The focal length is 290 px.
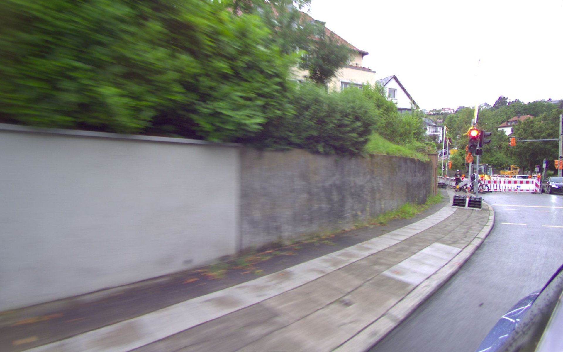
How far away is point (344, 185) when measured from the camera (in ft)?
22.2

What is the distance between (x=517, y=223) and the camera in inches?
338

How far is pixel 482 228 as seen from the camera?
24.1 ft

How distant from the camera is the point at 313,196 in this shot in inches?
232

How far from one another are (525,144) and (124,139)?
4910 centimetres

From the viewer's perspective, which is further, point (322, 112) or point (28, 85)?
point (322, 112)

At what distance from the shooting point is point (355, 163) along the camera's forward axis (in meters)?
7.22

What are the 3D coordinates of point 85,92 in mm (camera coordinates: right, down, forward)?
(-1941, -782, 2940)

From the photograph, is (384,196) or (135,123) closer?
(135,123)

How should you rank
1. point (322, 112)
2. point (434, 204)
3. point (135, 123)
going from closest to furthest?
point (135, 123)
point (322, 112)
point (434, 204)

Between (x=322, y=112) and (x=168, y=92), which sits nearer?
(x=168, y=92)

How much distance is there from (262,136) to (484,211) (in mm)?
9891

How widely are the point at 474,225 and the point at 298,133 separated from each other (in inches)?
221

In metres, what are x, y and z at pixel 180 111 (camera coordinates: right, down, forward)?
(-1.49, -0.90, 4.44)

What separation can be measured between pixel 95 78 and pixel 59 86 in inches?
12.9

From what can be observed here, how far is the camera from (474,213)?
10.0m

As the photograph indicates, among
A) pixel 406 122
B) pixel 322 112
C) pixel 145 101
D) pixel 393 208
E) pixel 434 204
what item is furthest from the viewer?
pixel 406 122

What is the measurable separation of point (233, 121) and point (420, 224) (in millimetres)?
5997

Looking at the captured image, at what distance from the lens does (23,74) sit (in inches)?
104

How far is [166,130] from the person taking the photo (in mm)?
4146

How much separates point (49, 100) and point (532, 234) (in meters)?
9.58

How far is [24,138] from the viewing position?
275cm

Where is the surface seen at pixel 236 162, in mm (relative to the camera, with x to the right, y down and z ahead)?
(-615, -155, 4362)
